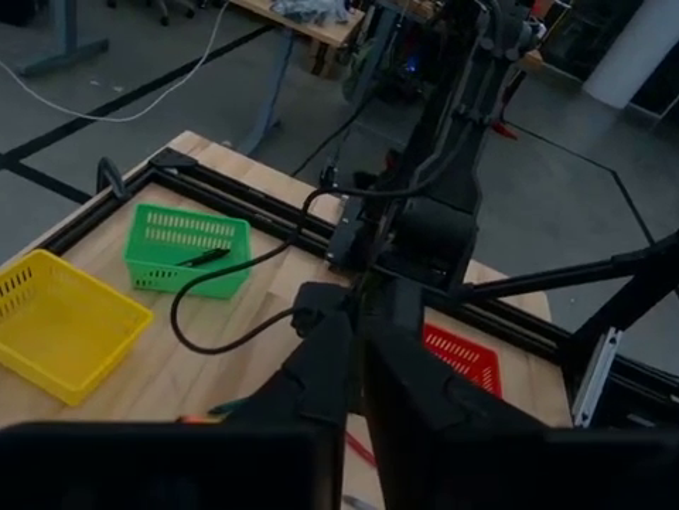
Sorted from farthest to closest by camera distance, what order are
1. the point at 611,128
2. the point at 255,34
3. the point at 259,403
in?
the point at 611,128 > the point at 255,34 > the point at 259,403

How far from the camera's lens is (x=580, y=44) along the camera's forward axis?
5.624 metres

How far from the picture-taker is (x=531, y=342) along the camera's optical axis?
2.456 ft

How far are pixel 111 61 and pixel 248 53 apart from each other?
3.917ft

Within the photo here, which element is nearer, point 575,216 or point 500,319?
point 500,319

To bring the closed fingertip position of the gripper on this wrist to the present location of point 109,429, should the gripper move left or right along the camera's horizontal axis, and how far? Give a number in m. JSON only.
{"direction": "left", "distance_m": 0.023}

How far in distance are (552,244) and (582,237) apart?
394mm

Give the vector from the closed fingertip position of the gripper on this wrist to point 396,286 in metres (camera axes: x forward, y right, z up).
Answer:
(0.284, 0.043, -0.007)

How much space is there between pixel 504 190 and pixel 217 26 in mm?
2714

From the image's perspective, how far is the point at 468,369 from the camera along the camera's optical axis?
635mm

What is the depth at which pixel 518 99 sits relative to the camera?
17.522 ft

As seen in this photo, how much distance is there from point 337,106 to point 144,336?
3128 millimetres

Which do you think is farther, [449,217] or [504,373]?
[504,373]

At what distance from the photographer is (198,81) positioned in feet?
9.917

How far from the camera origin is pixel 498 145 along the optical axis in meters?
4.085

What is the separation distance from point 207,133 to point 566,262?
7.548 ft

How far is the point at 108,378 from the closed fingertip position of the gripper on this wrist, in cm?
44.2

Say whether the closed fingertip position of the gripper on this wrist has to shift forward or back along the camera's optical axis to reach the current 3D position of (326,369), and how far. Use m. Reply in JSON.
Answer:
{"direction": "back", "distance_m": 0.035}

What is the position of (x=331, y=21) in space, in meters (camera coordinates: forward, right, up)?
(2.066, -0.038, 1.049)

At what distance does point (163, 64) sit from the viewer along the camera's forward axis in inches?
119.44

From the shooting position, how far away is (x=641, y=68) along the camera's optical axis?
5356 mm

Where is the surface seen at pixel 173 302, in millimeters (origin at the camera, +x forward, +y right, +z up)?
(563, -208, -59)

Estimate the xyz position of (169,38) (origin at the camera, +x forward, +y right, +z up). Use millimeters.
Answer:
(3350, -1271, 1605)

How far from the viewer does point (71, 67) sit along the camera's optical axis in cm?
259.0

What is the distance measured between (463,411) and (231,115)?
2989 mm

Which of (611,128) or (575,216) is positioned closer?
(575,216)

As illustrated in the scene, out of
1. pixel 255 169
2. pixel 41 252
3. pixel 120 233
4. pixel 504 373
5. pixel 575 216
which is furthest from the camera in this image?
pixel 575 216
